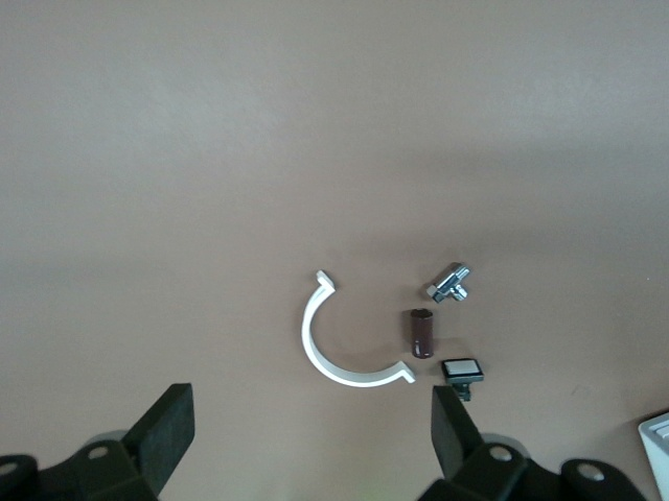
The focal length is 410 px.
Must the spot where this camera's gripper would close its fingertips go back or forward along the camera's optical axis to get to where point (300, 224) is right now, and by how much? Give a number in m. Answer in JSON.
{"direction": "forward", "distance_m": 0.351}

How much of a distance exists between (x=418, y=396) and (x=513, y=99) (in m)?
0.414

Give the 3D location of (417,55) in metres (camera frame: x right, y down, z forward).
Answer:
(0.091, -0.227, 0.459)

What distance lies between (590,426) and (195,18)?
2.507 feet

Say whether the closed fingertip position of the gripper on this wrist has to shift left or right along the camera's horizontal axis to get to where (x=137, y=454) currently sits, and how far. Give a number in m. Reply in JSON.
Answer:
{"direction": "left", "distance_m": 0.047}

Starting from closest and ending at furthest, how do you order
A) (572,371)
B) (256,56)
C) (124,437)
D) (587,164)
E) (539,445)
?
(124,437) < (256,56) < (587,164) < (572,371) < (539,445)

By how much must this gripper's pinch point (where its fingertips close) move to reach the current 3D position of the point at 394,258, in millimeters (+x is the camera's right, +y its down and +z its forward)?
(84, -58, 363)

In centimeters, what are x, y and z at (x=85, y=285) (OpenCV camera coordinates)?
(-33.9, 4.1, 54.0)

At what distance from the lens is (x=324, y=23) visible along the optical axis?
1.474ft

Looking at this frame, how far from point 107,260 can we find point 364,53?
415 millimetres

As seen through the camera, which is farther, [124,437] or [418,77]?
[418,77]

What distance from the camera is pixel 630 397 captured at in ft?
1.928

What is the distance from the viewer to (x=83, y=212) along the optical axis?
1.677 feet

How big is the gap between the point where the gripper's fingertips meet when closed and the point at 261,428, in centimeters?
49.3

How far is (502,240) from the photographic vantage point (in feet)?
1.707

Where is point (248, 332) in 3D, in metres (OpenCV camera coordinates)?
(-0.123, 0.107, 0.559)

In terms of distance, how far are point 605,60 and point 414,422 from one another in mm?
529

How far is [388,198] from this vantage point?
50.5 cm

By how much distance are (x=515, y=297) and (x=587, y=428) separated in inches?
9.92

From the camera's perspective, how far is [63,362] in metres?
0.574

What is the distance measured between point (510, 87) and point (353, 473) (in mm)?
587

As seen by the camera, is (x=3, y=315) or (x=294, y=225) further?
(x=3, y=315)

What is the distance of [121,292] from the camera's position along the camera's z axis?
21.37 inches

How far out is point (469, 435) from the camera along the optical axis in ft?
0.378

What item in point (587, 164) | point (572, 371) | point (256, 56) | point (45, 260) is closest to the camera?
point (256, 56)

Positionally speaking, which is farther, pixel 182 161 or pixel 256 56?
pixel 182 161

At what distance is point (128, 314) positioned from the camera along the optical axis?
55.2cm
